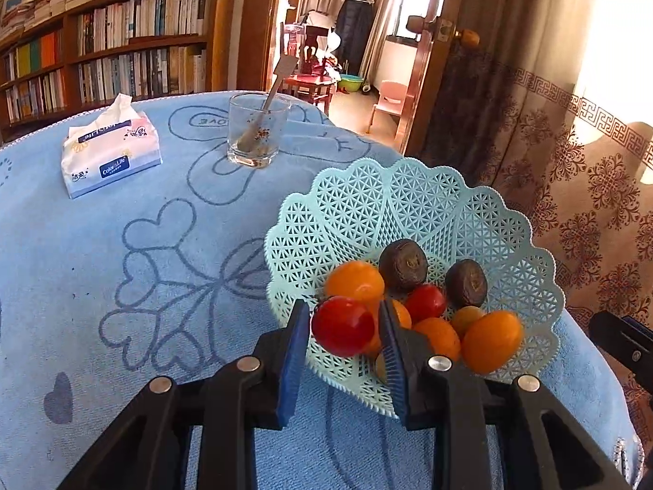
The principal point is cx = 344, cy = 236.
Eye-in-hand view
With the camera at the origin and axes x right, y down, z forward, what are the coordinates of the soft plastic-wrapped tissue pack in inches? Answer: (-10.2, -3.4, 9.3)
